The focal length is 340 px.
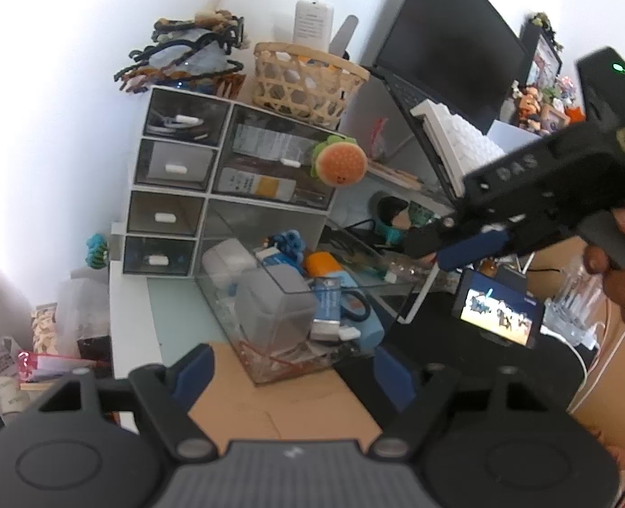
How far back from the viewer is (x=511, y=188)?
147 mm

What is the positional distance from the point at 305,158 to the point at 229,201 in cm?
9.2

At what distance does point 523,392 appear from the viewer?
74 mm

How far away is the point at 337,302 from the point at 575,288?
0.631 m

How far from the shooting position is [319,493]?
0.045 m

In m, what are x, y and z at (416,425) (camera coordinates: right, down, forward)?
(0.024, 0.037, 0.064)

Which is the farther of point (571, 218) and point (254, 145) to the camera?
point (254, 145)

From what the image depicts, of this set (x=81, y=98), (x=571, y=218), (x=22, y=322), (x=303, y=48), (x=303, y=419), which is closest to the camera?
(x=571, y=218)

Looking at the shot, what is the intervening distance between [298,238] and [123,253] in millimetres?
175

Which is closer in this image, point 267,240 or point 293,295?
point 293,295

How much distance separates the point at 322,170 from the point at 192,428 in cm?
29.5

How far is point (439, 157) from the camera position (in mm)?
359

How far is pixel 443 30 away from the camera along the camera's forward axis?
418 mm

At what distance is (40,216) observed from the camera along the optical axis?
0.344 metres

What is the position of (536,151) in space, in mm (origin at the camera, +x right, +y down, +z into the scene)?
(114, -53, 135)

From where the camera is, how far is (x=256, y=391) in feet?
0.755

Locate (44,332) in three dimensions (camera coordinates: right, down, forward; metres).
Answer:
(-0.383, 0.108, 0.354)

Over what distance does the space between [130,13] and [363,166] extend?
0.347 m

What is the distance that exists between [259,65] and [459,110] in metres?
0.424

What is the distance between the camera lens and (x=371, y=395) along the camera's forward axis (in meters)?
0.265

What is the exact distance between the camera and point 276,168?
0.334 m

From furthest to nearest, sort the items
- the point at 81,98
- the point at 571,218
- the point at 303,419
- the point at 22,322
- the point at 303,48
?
the point at 22,322
the point at 81,98
the point at 303,48
the point at 303,419
the point at 571,218

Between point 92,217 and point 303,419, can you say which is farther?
point 92,217
